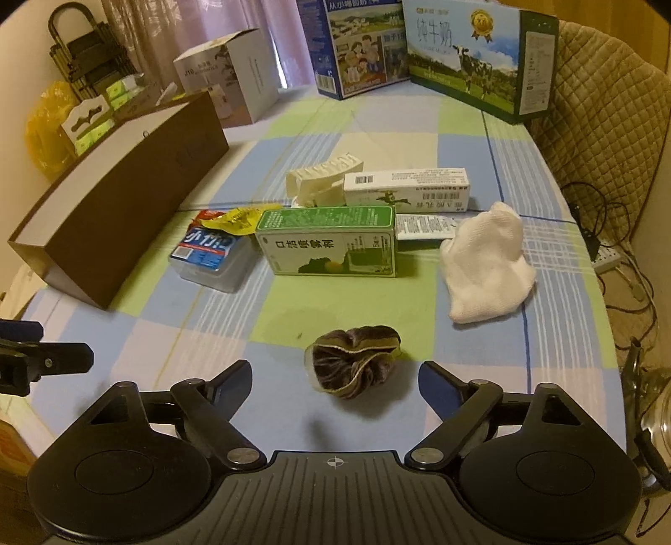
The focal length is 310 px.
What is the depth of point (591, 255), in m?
0.54
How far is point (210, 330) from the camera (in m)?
0.27
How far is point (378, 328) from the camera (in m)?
0.19
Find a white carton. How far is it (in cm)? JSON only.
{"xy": [407, 185], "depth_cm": 28.4}
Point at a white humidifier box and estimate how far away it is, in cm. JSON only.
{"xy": [231, 76], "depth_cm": 44.1}
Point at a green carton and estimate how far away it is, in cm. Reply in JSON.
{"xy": [327, 241], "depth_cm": 24.7}
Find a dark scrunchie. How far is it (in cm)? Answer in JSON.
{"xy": [355, 367], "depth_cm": 18.0}
